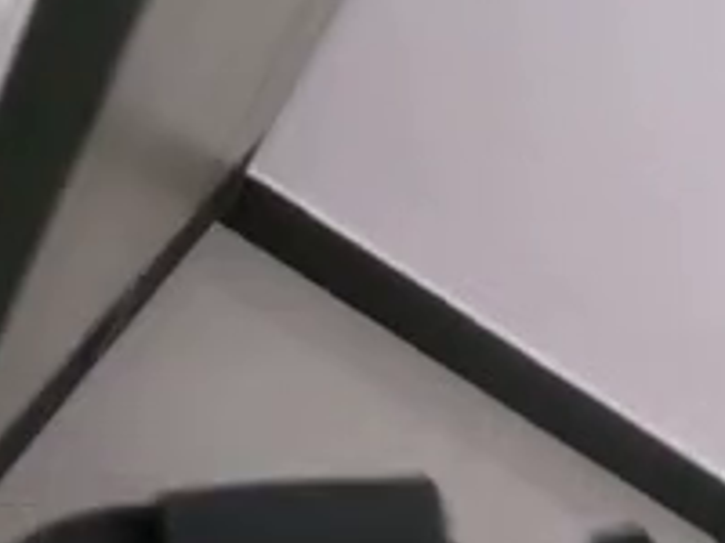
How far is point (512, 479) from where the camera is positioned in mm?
1488

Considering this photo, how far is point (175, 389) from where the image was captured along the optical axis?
123.7 cm

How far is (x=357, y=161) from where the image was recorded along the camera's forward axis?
1.441 meters

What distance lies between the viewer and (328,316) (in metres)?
1.490

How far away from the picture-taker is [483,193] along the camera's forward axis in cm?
143.5

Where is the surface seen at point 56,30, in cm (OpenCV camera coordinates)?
(-10.8, -8.4, 41.1)

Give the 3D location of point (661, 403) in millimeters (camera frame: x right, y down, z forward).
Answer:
(374, 170, 1526)

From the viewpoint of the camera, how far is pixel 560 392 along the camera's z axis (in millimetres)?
1536

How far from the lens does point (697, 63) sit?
1322 mm

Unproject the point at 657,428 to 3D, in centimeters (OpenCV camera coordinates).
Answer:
(37.4, 20.5, 154.1)

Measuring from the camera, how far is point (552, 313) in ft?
4.896

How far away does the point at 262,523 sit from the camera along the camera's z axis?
28.8cm
